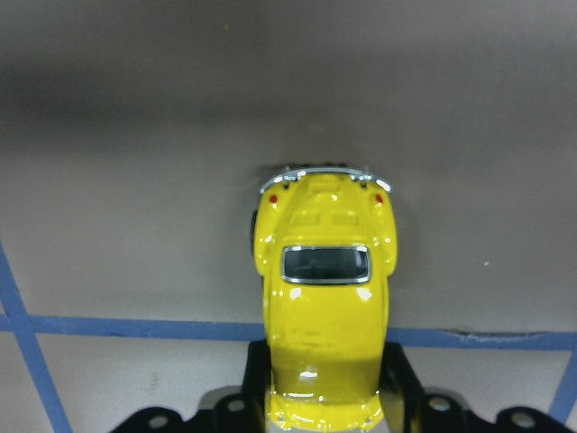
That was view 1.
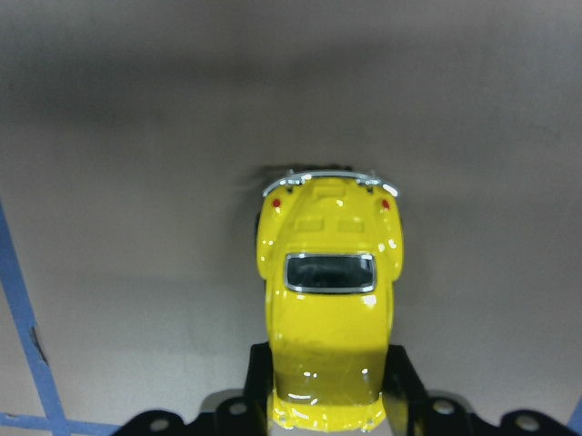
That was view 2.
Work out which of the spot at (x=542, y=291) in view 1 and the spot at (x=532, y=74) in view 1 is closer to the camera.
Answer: The spot at (x=532, y=74) in view 1.
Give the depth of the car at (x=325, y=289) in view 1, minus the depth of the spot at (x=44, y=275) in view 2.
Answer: -38 mm.
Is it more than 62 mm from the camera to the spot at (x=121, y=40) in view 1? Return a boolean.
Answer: True
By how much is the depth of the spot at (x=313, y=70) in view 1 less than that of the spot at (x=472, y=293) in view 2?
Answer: 27 mm.
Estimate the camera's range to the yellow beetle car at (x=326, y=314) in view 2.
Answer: Approximately 127 mm.
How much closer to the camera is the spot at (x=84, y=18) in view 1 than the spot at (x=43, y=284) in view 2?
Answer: 43 mm.
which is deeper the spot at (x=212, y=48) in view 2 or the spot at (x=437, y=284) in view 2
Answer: The spot at (x=437, y=284) in view 2.
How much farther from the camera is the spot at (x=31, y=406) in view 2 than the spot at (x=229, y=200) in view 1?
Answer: 53 mm.
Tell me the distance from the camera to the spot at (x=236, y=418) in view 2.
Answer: Approximately 105 mm.
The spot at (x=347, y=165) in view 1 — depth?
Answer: Approximately 141 mm.
